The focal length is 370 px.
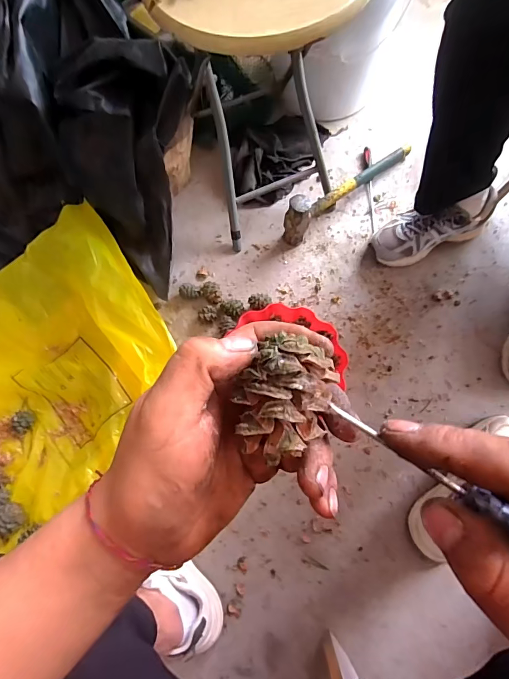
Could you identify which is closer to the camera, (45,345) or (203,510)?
(203,510)

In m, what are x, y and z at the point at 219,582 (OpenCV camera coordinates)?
(-0.061, 0.418, 0.644)

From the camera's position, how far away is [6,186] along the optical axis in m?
0.805

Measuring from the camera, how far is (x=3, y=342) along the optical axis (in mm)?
766

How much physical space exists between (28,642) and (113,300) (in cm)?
59.7

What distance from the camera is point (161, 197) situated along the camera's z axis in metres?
0.709

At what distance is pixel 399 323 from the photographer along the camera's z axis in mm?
767

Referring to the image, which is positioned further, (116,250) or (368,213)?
(368,213)

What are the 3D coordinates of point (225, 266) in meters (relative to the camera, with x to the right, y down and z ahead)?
(-0.063, -0.158, 0.809)

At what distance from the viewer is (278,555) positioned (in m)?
0.655

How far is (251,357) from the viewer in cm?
17.6

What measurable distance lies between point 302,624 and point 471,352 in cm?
58.0

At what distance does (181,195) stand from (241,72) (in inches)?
11.57

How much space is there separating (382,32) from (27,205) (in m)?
0.839

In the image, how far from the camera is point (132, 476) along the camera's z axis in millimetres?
160

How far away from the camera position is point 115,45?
2.080 feet

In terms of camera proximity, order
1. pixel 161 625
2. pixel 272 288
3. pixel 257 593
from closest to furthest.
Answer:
pixel 161 625 < pixel 257 593 < pixel 272 288

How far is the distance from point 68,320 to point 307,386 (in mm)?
727

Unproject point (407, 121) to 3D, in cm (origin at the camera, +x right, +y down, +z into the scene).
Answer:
(35.7, -50.7, 87.0)

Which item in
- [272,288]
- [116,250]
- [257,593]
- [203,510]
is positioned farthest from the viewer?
[272,288]

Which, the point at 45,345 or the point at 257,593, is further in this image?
the point at 45,345

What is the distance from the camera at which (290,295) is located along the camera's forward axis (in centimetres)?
78.6

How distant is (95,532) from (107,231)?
0.677 m
